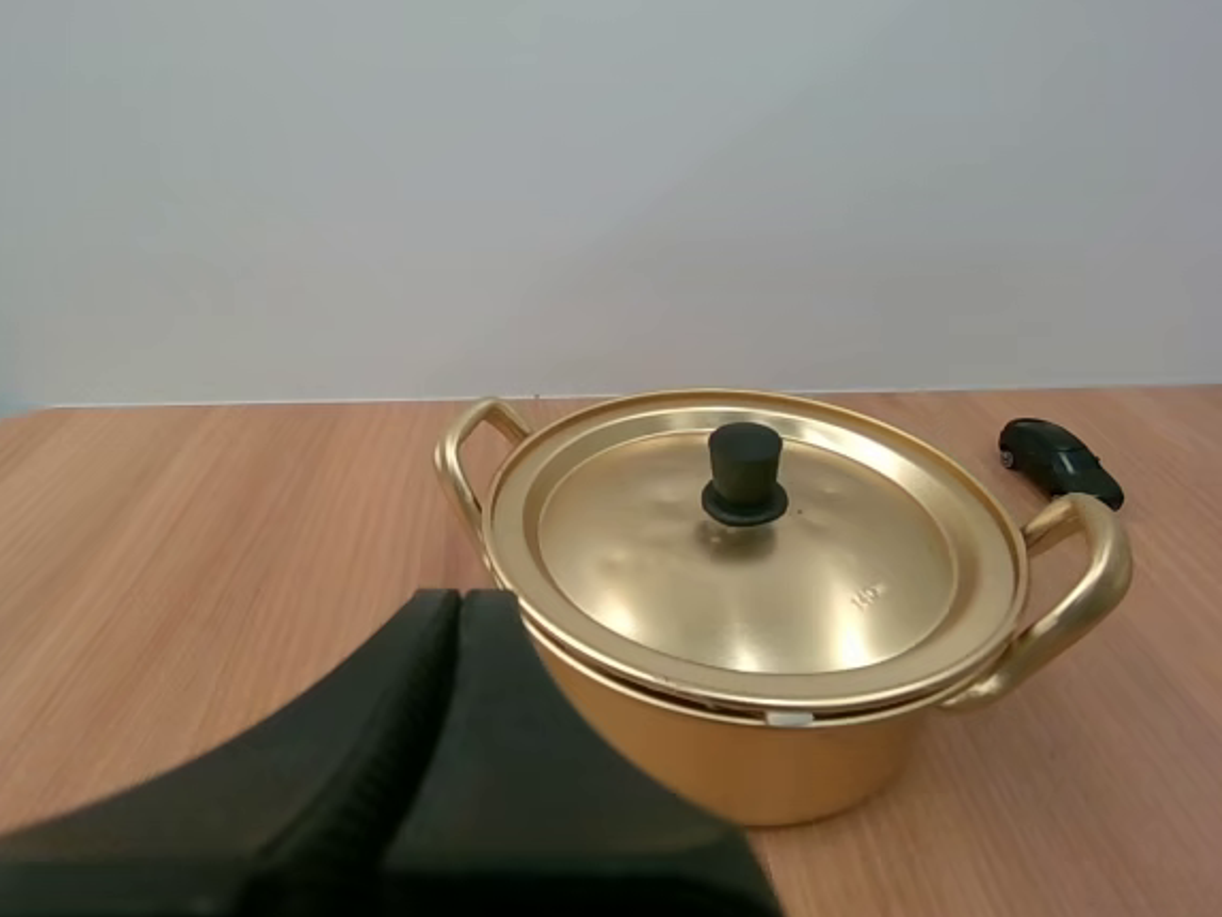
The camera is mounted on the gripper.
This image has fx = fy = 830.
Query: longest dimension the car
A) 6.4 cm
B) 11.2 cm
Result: A
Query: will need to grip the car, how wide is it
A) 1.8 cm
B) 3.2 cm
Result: B
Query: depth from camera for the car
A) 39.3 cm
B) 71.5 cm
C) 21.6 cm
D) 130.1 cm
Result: A
